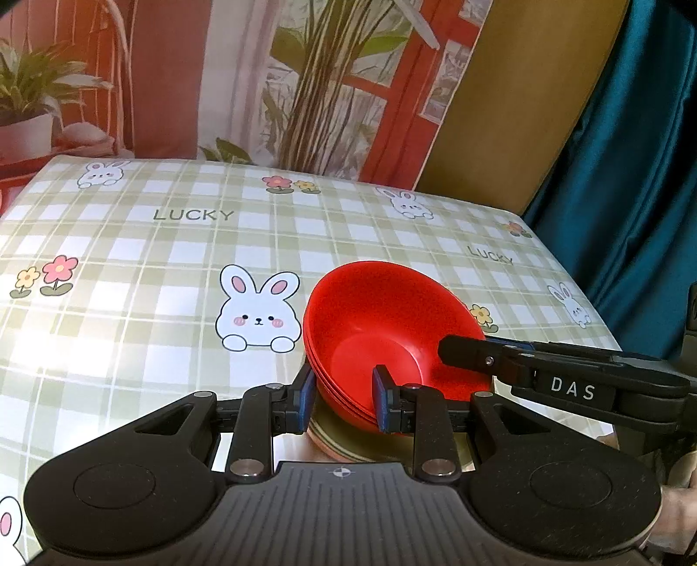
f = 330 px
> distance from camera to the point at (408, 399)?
4.1in
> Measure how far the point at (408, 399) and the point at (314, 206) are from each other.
13.6in
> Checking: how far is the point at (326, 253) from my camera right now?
13.8in
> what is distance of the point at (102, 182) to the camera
13.0in
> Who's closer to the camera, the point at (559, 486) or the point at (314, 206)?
the point at (559, 486)
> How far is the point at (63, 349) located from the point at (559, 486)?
11.6in
